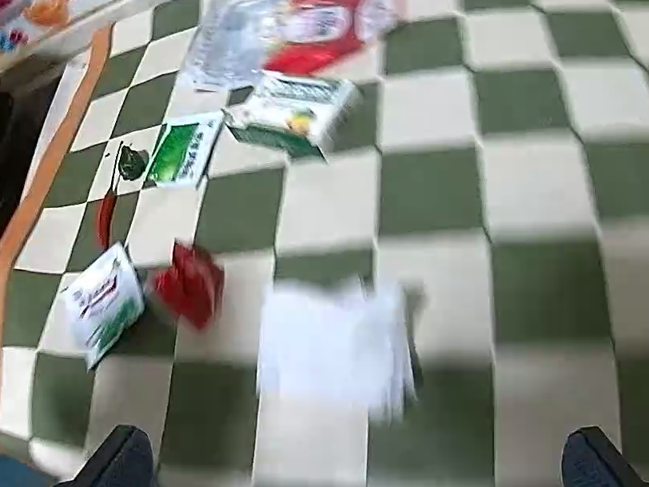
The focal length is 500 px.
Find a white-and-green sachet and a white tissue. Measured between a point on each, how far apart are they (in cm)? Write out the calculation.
White-and-green sachet: pixel (102, 306), depth ≈ 38.4 cm
White tissue: pixel (336, 346), depth ≈ 31.9 cm
Offset in the image plane ≈ 20.5 cm
Depth offset = 38.4 − 31.9 = 6.5 cm
Total distance = √(offset in the image plane² + depth offset²) = √(20.5² + 6.5²) = 21.5 cm
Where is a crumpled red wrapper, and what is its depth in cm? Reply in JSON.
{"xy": [189, 285], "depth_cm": 36.2}
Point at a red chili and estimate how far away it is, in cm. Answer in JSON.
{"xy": [107, 214], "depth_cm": 43.0}
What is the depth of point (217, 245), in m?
0.38
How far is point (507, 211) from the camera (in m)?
0.33
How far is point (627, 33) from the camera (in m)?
0.36
